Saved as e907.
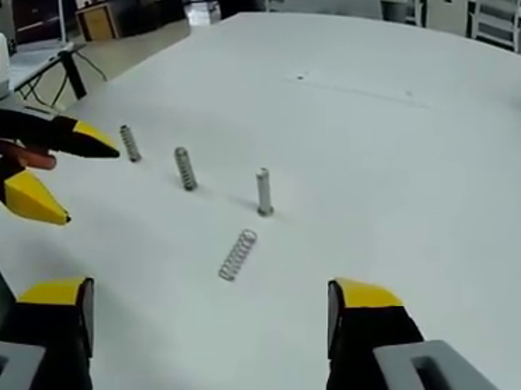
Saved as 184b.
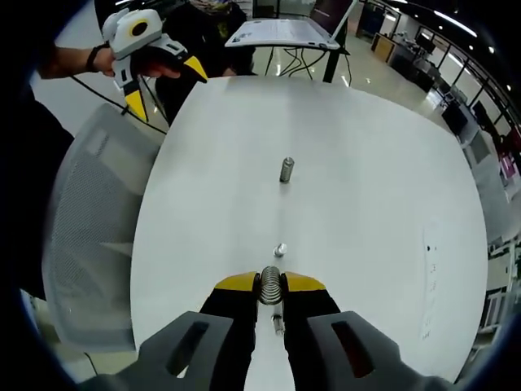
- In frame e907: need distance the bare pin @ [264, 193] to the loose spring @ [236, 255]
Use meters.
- About 0.067 m.
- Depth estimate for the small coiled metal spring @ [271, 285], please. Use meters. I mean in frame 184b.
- About 0.101 m.
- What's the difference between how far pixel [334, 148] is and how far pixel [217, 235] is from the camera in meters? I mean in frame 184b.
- About 0.069 m.
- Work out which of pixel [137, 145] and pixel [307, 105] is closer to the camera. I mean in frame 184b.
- Pixel [137, 145].
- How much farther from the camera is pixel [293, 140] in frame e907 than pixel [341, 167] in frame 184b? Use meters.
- 0.114 m.
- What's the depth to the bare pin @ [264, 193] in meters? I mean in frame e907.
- About 0.298 m.
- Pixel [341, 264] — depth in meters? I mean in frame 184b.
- About 0.232 m.
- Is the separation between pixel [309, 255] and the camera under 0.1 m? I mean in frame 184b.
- No.
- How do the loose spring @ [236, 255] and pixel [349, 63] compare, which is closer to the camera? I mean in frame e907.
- The loose spring @ [236, 255].
